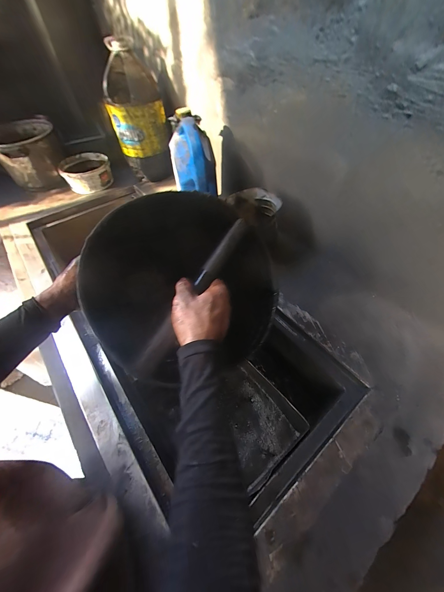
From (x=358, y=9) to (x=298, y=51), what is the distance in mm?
123

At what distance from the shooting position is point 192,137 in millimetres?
595

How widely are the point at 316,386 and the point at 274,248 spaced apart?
0.419 meters

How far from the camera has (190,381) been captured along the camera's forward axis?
24.7 cm

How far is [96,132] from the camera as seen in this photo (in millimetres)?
1049

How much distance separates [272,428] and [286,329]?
0.836 feet

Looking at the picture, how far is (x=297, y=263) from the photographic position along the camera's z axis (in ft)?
2.253

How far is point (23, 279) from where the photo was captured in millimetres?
681

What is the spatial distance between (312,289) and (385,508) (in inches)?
18.15

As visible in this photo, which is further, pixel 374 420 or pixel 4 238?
pixel 4 238

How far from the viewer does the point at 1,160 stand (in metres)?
0.886

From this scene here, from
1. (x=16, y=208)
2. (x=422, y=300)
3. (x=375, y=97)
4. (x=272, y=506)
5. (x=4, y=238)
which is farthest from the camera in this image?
(x=16, y=208)

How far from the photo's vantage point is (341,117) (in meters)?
0.485

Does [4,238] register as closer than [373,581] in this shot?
No

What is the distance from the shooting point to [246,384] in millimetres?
647

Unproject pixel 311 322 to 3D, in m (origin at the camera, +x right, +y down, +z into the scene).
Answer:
(0.223, 0.066, 0.574)

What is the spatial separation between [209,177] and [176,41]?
45.9 cm

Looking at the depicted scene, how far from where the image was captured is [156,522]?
359mm

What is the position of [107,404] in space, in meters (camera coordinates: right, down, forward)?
(-0.236, 0.223, 0.470)

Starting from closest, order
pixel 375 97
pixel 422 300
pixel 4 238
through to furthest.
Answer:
pixel 375 97 < pixel 422 300 < pixel 4 238

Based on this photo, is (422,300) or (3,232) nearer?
(422,300)

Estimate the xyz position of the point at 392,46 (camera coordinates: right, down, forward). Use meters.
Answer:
(0.273, -0.401, 0.368)

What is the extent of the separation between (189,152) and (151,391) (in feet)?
2.024
